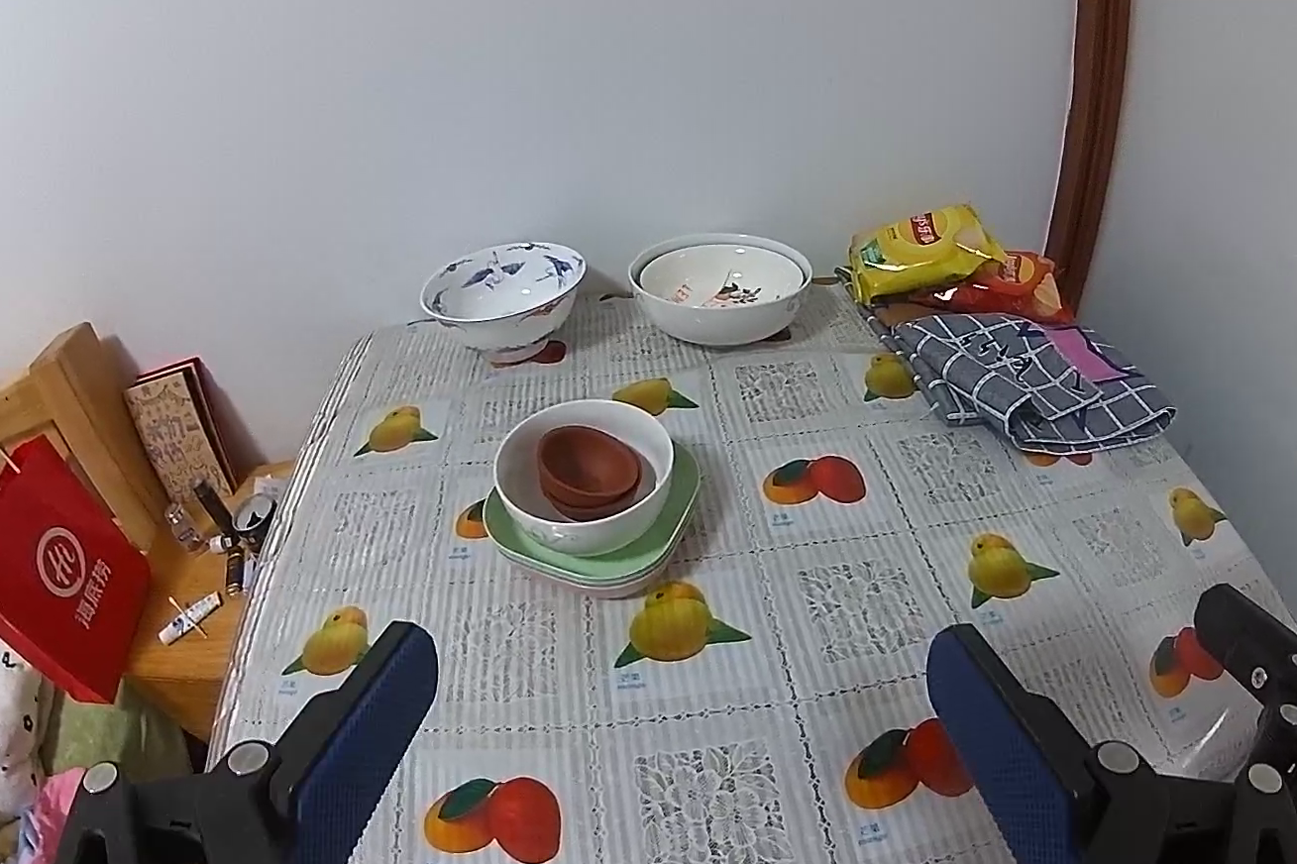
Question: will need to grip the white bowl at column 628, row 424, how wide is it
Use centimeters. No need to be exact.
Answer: Just about 12 cm.

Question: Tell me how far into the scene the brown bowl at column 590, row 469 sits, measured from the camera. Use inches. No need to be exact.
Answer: Depth: 17 in.

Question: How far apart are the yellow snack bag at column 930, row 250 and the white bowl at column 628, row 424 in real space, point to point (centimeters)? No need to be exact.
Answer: My estimate is 43 cm.

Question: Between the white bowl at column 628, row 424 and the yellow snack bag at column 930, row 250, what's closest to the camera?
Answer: That's the white bowl.

